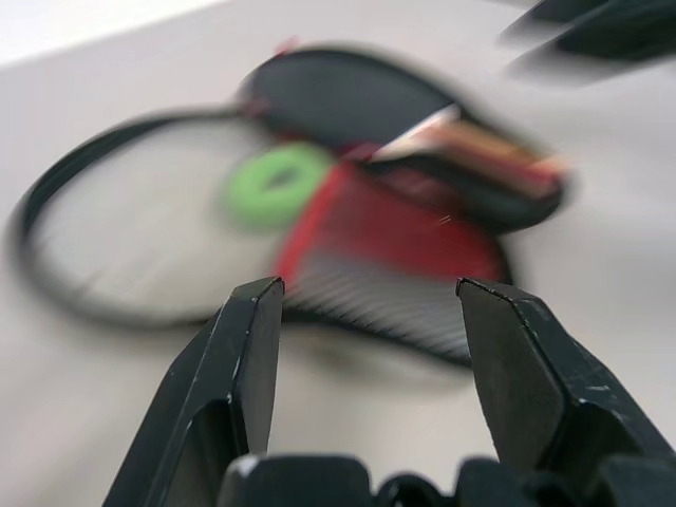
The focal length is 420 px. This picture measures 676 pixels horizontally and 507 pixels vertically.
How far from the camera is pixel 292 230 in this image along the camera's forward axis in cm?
23.4

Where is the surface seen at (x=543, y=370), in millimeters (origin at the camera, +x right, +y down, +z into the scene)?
(33, 18, 66)

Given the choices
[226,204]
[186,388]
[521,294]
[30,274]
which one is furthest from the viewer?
[226,204]

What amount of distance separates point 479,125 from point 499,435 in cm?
28.1

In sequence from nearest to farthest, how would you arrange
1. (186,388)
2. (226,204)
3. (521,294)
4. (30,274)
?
(186,388), (521,294), (30,274), (226,204)

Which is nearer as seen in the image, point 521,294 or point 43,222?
point 521,294

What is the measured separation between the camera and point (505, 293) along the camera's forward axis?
8.5cm

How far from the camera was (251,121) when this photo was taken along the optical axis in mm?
302

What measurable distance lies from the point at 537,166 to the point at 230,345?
10.42 inches

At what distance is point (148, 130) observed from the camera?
0.959ft

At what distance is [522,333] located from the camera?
73 mm

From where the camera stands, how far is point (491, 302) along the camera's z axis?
0.087m

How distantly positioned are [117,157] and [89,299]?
0.117 metres

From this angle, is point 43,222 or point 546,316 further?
point 43,222

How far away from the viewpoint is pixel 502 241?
0.771 ft

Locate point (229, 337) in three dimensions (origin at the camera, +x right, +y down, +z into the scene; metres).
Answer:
(-0.018, 0.014, 0.070)

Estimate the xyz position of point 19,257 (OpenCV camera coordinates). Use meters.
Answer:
(-0.157, 0.001, 0.204)

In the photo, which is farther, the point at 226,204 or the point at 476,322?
the point at 226,204

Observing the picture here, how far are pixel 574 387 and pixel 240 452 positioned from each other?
0.052 meters

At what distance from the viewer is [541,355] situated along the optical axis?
6.7 centimetres

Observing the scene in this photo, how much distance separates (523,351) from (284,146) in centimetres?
23.1

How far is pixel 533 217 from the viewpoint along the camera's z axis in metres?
0.247

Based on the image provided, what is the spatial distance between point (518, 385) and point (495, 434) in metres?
0.015
